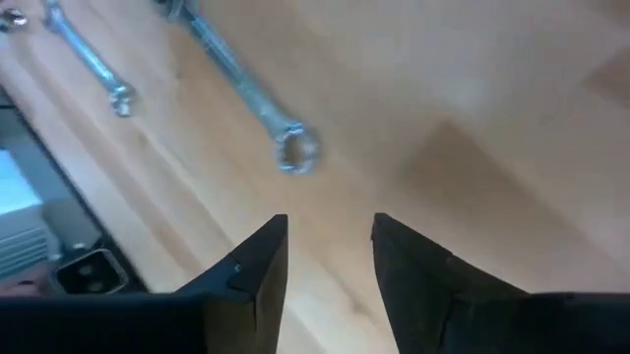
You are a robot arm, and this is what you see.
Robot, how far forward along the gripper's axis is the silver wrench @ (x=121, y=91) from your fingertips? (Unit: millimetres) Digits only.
119
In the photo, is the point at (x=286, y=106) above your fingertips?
yes
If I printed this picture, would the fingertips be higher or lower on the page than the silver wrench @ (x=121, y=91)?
lower
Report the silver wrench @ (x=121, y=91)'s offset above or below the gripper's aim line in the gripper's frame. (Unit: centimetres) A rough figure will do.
up 3
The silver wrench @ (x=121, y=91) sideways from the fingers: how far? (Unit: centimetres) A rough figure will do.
left 14
